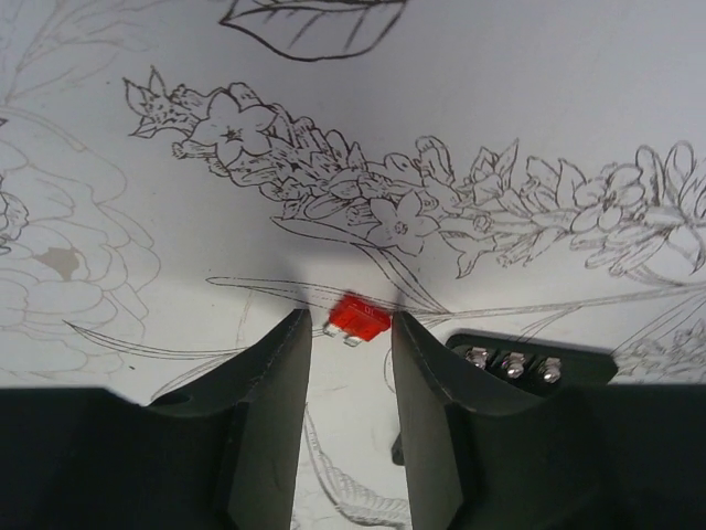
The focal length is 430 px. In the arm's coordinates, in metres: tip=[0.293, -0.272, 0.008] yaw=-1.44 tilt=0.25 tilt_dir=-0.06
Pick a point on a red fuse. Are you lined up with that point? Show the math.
Red fuse: pixel (354, 317)
Spot straight below the gripper: (335, 318)
Error right in the image ≈ 0.006 m
Error up in the image ≈ 0.000 m
Image right, in the arm's axes = (cos(yaw), sin(yaw)) = (cos(-1.44), sin(-1.44)) = (0.130, -0.991)
Image up, in the arm's axes = (-sin(yaw), cos(yaw)) = (0.991, 0.130)
Move = error right × image right + error up × image up = 0.006 × (0.130, -0.991) + 0.000 × (0.991, 0.130) = (0.001, -0.006) m
Target = tip + move = (0.293, -0.272) + (0.001, -0.006) = (0.294, -0.278) m
Length of the move = √(0.001² + (-0.006)²) = 0.006 m
Lined up (within 0.02 m)? 0.006 < 0.02, so yes
